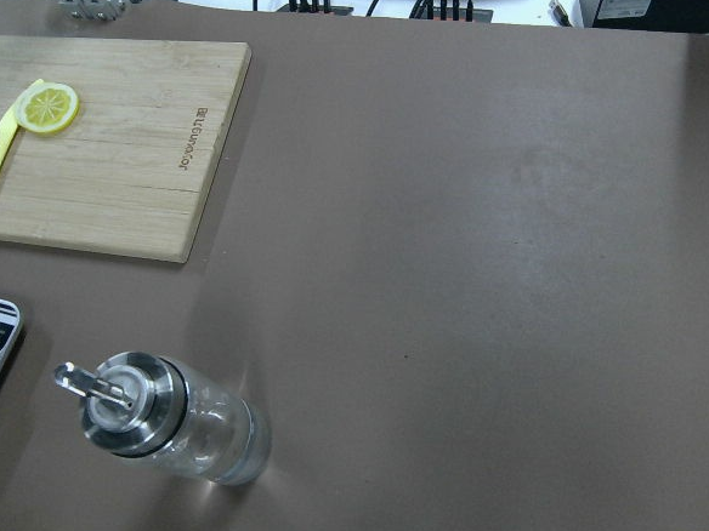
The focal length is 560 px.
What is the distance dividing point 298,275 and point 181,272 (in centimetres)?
10.6

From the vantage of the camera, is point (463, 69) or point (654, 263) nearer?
point (654, 263)

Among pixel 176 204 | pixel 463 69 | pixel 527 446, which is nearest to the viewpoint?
pixel 527 446

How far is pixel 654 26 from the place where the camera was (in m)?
0.624

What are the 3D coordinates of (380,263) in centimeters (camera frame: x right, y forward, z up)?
(2.2, 47.0, 0.2)

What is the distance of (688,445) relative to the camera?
0.385 m

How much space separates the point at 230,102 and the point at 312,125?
0.275ft

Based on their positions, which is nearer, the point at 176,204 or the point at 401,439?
the point at 401,439

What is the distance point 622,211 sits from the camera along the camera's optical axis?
0.458 meters

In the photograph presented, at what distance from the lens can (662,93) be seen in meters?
0.495

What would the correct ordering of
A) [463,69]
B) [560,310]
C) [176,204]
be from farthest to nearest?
[463,69] → [176,204] → [560,310]

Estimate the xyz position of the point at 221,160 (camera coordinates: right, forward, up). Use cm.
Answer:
(-12.7, 53.5, 10.0)

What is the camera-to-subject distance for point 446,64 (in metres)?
0.541

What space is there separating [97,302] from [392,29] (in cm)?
38.6

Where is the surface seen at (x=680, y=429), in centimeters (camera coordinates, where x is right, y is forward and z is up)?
(22.6, 39.0, -11.4)

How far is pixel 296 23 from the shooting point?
1.932 feet

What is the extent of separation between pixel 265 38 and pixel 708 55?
42.0 centimetres

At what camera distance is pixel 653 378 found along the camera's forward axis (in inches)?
15.95

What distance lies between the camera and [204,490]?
0.417 meters

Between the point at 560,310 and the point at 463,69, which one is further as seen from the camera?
the point at 463,69

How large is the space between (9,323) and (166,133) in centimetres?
21.9

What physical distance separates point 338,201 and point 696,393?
12.29 inches

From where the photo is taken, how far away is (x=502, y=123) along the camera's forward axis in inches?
19.97
